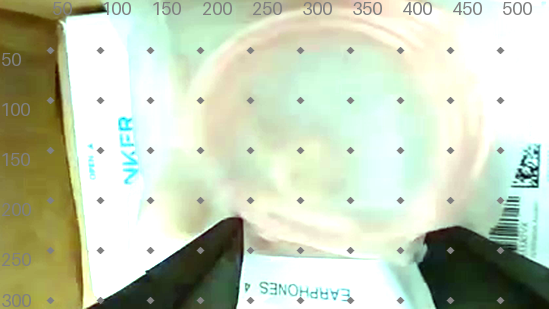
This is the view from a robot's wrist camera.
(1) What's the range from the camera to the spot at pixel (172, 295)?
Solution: 0.067 m.
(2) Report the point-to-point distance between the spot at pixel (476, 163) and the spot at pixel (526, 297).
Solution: 0.042 m.
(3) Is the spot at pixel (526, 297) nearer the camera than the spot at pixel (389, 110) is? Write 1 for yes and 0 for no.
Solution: 1
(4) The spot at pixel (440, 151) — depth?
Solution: 0.100 m.
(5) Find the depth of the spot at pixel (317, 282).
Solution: 0.112 m.
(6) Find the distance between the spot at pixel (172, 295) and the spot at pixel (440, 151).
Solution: 0.069 m.
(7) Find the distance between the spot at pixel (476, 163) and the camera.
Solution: 0.100 m.
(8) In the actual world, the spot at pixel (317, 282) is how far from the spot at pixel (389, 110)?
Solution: 0.048 m.
